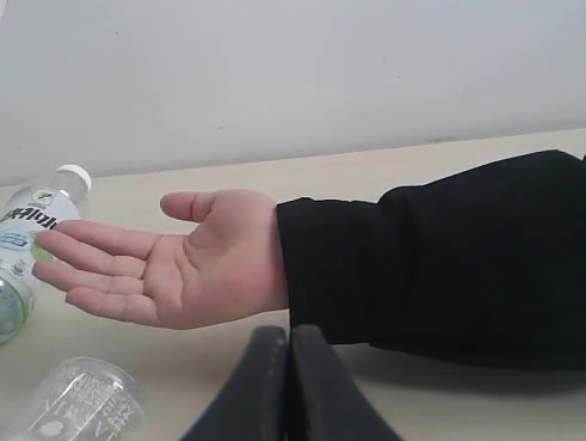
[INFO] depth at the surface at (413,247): 30 cm
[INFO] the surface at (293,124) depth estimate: 67 cm
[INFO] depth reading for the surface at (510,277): 29 cm
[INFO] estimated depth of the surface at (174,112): 66 cm
